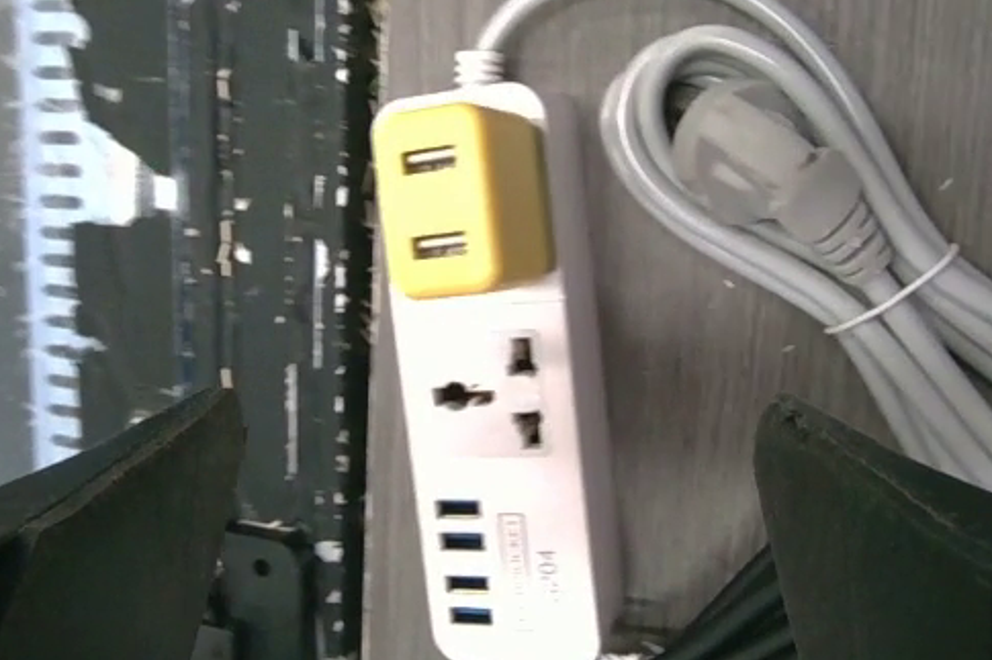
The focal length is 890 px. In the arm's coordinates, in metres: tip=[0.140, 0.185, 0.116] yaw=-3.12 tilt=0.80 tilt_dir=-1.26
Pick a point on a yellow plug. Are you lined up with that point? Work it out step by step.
Yellow plug: pixel (465, 201)
Going straight down, the gripper lands at: (589, 334)
Gap right in the image ≈ -0.015 m
Gap up in the image ≈ 0.034 m
Image right, in the arm's axes = (cos(yaw), sin(yaw)) = (cos(-3.12), sin(-3.12)) = (-1.000, -0.022)
Image up, in the arm's axes = (-sin(yaw), cos(yaw)) = (0.022, -1.000)
Move = gap right · image right + gap up · image up = -0.015 · (-1.000, -0.022) + 0.034 · (0.022, -1.000) = (0.016, -0.034) m
Target = tip + move = (0.140, 0.185) + (0.016, -0.034) = (0.156, 0.151) m
Distance to move = √(0.016² + (-0.034)²) = 0.038 m
Lined up (within 0.02 m)? 0.038 ≥ 0.02, so no
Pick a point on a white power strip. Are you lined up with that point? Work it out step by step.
White power strip: pixel (524, 497)
Going straight down, the gripper lands at: (589, 334)
Gap right in the image ≈ -0.015 m
Gap up in the image ≈ -0.044 m
Image right, in the arm's axes = (cos(yaw), sin(yaw)) = (cos(-3.12), sin(-3.12)) = (-1.000, -0.022)
Image up, in the arm's axes = (-sin(yaw), cos(yaw)) = (0.022, -1.000)
Move = gap right · image right + gap up · image up = -0.015 · (-1.000, -0.022) + (-0.044) · (0.022, -1.000) = (0.014, 0.044) m
Target = tip + move = (0.140, 0.185) + (0.014, 0.044) = (0.154, 0.229) m
Distance to move = √(0.014² + 0.044²) = 0.046 m
Lined up (within 0.02 m)? 0.046 ≥ 0.02, so no
